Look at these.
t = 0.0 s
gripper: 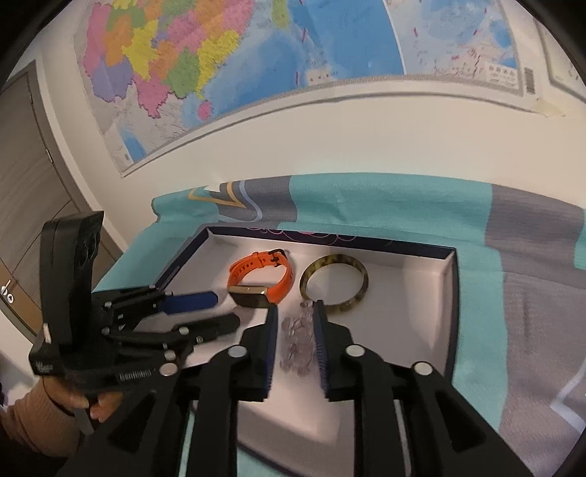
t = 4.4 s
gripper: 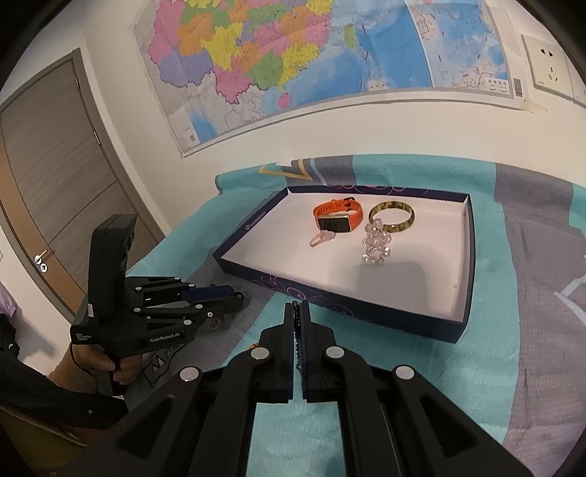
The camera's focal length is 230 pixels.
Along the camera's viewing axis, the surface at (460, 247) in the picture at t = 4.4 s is twenty centimetres out.
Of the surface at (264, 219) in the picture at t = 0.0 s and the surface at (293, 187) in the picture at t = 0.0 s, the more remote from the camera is the surface at (264, 219) in the picture at t = 0.0 s.
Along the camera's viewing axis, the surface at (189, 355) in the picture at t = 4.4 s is twenty-one centimetres out.
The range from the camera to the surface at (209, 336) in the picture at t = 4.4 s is twenty-three centimetres.
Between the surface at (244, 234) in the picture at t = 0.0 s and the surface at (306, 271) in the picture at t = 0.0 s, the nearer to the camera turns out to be the surface at (306, 271) in the picture at t = 0.0 s.
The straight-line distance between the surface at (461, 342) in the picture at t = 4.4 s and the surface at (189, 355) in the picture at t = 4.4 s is twenty-seven centimetres.
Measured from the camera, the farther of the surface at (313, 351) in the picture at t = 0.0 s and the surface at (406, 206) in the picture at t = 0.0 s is the surface at (406, 206) in the picture at t = 0.0 s.
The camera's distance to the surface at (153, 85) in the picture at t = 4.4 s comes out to fifty centimetres.
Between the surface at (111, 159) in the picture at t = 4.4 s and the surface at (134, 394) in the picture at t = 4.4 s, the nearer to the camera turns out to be the surface at (134, 394) in the picture at t = 4.4 s.
